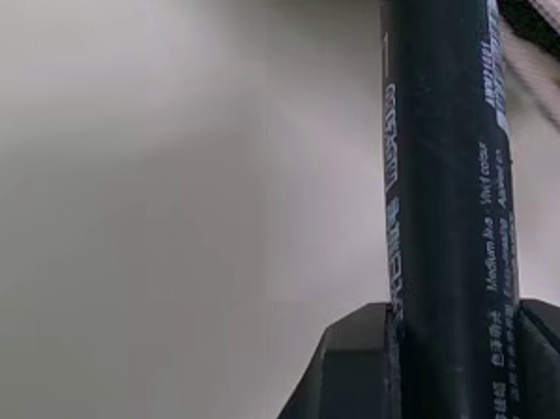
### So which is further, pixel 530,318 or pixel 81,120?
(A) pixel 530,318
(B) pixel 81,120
B

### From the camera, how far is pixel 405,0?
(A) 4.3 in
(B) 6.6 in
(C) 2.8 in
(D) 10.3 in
A

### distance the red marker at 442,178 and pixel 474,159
0.2 in

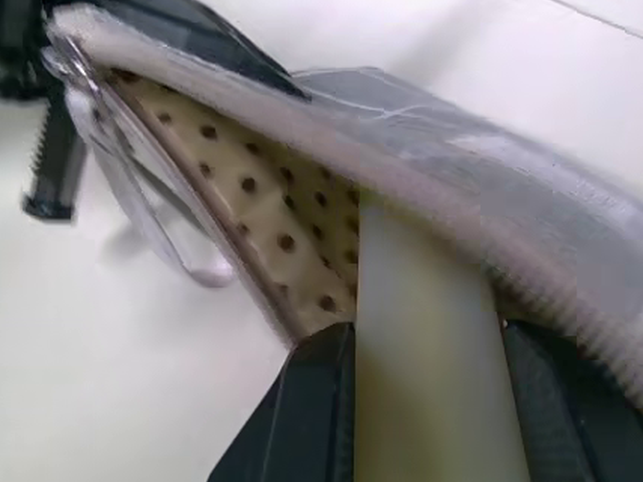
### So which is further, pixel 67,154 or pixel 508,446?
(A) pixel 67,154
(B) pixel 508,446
A

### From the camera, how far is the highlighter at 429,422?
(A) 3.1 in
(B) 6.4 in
A

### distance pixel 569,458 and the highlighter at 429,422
0.8 in

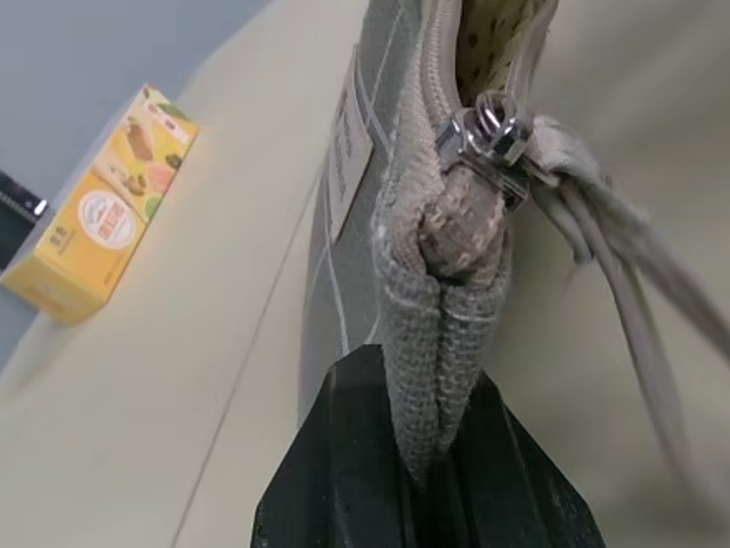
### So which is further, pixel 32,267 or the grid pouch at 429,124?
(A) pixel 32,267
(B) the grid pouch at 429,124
A

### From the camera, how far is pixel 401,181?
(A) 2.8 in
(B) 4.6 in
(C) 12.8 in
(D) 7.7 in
A

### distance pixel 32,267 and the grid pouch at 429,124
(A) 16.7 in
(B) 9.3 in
A

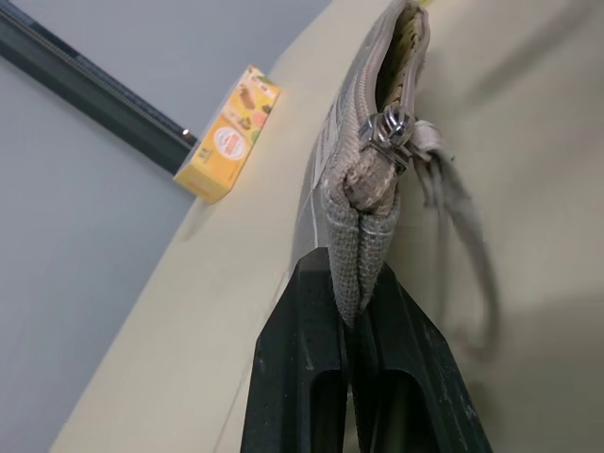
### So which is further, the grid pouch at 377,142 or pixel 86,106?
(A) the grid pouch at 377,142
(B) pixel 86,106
B

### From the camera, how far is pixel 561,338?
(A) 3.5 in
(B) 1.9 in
A

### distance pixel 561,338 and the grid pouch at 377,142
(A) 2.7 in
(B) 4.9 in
A

